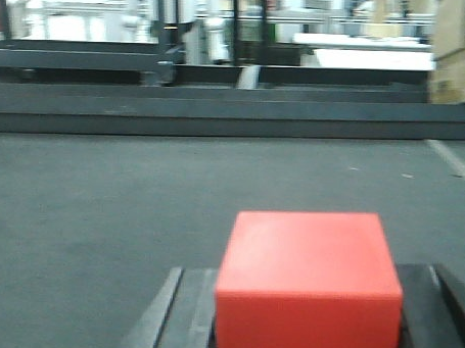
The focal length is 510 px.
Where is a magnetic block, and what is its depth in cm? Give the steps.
Pixel: (308, 327)
Endpoints: (216, 317), (402, 317)
Span in pixels = 402 − 216 = 186 px
Actual span ≈ 3.3 cm
Distance from the camera = focal length × actual span / span in pixels = 510 × 3.3 / 186 = 9.0 cm
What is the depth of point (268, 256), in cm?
9.7
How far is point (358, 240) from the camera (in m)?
0.10
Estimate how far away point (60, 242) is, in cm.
65.1
